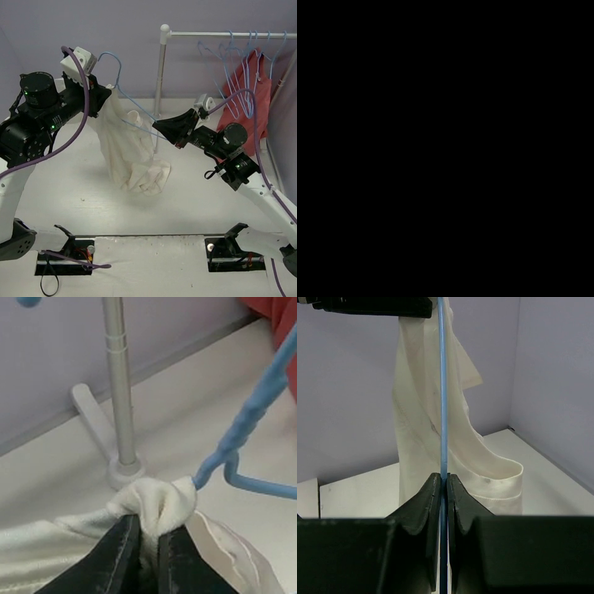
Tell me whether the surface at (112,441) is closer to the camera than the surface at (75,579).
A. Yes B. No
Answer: B
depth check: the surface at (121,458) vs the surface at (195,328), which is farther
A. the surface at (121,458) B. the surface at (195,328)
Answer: B
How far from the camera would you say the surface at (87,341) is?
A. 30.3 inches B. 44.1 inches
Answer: A
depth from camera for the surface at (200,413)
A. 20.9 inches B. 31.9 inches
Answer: B
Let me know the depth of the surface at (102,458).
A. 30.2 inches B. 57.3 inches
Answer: A
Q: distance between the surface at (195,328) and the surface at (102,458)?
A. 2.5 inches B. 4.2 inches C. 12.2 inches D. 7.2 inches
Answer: C
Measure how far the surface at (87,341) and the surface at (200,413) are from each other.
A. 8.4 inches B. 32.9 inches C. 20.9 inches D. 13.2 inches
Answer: A
